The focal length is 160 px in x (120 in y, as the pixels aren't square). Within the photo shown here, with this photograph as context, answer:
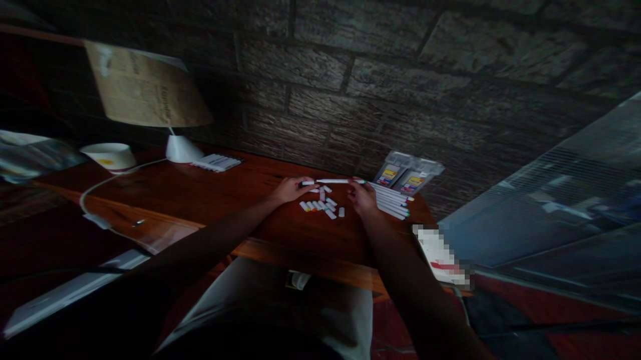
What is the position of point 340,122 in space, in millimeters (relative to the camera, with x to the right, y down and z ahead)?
(54, -250, 502)

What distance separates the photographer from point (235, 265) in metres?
0.413

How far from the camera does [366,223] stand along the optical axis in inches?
14.30

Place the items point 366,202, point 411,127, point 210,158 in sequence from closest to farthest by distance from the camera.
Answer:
point 366,202 < point 411,127 < point 210,158

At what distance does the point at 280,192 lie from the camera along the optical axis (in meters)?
0.384

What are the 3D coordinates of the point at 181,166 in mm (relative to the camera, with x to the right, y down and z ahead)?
(-424, -59, 475)

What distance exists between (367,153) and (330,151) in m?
0.131

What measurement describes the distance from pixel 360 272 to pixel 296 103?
64.3cm

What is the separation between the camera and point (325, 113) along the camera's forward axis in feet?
1.621

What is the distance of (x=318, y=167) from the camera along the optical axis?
650 millimetres

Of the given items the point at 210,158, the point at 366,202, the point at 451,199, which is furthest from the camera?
the point at 451,199

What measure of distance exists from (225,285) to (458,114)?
81.8 cm

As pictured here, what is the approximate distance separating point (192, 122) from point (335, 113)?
1.253 feet

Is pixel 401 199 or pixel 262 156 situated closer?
pixel 401 199

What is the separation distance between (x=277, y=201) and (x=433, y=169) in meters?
0.459

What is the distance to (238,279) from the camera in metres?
0.387

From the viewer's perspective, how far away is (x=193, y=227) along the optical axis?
0.926 feet

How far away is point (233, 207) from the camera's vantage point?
0.366 meters

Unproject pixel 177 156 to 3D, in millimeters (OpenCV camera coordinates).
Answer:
(-439, -101, 480)

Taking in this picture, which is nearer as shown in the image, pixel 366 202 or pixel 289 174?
pixel 366 202

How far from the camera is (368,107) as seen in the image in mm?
457

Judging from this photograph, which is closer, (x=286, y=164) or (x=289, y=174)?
(x=289, y=174)

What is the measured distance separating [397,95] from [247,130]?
51.2cm
